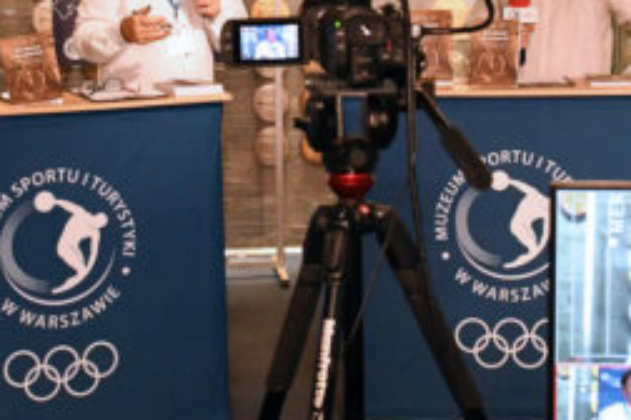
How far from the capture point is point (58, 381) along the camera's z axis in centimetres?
392

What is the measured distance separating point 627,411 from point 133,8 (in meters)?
3.46

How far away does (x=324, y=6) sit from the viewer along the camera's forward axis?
2737 millimetres

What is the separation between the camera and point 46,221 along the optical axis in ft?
12.5

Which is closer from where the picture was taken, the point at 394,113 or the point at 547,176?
the point at 394,113

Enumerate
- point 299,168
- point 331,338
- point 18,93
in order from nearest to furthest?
point 331,338
point 18,93
point 299,168

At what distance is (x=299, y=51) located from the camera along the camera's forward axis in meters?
2.78

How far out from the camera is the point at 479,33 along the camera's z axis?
392cm

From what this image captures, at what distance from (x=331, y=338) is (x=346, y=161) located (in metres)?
0.39

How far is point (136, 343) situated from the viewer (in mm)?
3965

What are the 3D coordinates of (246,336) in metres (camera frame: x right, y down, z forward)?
(-0.23, 0.43, 5.18)

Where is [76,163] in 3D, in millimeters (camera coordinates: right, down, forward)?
(-601, -120, 3810)

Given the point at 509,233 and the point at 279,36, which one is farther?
the point at 509,233

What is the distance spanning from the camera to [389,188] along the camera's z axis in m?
3.88

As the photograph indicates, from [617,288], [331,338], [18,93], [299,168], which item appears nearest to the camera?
[617,288]

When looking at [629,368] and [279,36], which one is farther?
[279,36]

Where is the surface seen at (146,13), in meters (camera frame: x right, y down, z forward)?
(-0.50, -0.58, 4.39)

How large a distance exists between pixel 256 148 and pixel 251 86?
0.31 metres

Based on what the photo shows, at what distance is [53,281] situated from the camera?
385 cm

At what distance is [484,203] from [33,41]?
124cm

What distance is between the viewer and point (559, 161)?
3831 millimetres

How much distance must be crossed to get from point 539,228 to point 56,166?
1.26 meters

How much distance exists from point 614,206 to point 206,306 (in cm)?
255
